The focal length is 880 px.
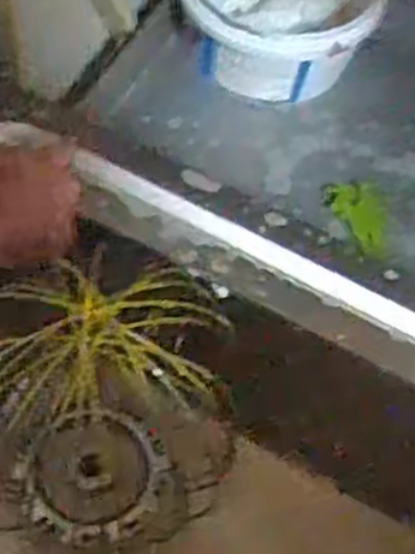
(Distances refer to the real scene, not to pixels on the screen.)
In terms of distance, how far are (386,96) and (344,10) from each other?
0.117 m

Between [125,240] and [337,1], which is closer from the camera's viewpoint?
[125,240]

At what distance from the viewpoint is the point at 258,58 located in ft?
2.901

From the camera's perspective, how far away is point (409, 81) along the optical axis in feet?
3.010

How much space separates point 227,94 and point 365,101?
0.463 ft

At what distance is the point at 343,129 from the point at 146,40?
23.0 cm

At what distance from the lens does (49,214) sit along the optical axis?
0.667 meters

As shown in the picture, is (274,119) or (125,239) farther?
(274,119)

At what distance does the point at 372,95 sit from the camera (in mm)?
930

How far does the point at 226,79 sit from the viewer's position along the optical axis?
0.912 metres

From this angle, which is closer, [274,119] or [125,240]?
[125,240]

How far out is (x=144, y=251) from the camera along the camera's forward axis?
67.3 cm

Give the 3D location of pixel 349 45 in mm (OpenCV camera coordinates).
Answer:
(133, -220, 868)

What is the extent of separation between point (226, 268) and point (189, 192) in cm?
6.5

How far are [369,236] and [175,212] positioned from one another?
0.898ft

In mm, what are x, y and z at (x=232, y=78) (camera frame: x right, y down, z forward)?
(24, -200, 909)

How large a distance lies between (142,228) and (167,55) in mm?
351

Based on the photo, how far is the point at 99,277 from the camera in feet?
2.225

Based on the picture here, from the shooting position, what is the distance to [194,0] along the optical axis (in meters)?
0.880

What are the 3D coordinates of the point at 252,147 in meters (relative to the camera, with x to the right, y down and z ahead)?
(0.045, -0.133, 0.925)

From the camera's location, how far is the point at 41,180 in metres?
0.668
